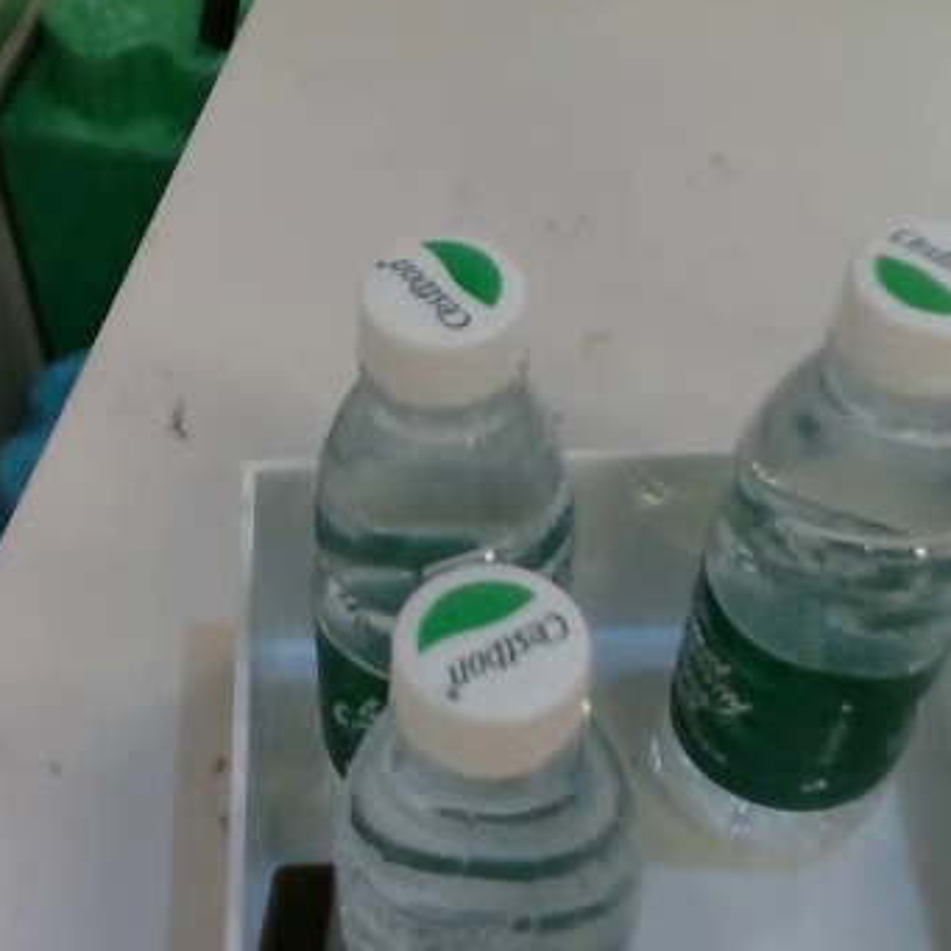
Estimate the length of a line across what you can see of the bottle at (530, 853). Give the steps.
Actual span ≈ 5.6 cm
Edge pixels: (345, 823), (637, 871)
Span in the image = sqrt((637 - 345)^2 + (871 - 823)^2) = 296 px
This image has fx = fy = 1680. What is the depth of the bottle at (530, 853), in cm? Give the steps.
Distance = focal length * actual span / span in the image = 1680 * 5.6 / 296 = 31.8 cm
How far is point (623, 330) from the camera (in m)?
0.580
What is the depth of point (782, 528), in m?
0.357
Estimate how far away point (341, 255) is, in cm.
60.8
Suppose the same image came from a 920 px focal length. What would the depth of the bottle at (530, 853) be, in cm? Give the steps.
Distance = focal length * actual span / span in the image = 920 * 5.6 / 296 = 17.4 cm
